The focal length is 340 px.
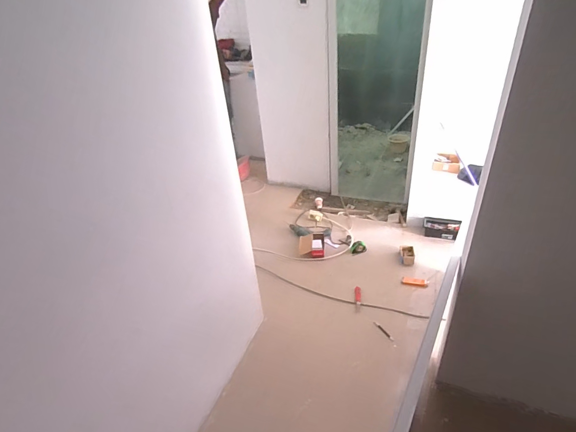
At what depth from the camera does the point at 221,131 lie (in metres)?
1.126

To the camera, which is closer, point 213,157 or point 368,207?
point 213,157

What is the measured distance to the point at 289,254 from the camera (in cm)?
182.4

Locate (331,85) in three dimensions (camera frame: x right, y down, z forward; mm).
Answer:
(272, -805, 2052)

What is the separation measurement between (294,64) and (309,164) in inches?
24.65

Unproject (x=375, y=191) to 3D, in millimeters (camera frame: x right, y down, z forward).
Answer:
(635, -178, 2369)

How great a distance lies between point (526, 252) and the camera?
82.0 cm

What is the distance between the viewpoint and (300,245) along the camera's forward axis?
1.862 metres

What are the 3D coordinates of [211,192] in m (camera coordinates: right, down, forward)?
(-0.254, -0.078, 1.162)

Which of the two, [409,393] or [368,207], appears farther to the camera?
[368,207]

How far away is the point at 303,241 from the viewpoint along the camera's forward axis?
1.880m

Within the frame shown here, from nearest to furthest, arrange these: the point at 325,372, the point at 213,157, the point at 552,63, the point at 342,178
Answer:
the point at 552,63 < the point at 213,157 < the point at 325,372 < the point at 342,178

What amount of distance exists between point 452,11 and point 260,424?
1883 millimetres

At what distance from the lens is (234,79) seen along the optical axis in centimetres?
254.3

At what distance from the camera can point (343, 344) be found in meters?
1.467

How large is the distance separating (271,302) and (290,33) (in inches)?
59.63

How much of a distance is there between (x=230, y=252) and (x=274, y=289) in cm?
44.7

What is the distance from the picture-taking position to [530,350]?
31.96 inches

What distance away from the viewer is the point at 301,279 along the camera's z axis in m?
1.718

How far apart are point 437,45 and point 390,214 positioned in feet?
3.185

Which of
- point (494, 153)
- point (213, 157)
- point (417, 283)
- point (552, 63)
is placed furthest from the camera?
point (417, 283)

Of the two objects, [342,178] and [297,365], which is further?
[342,178]

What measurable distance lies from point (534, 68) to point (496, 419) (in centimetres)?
93.7
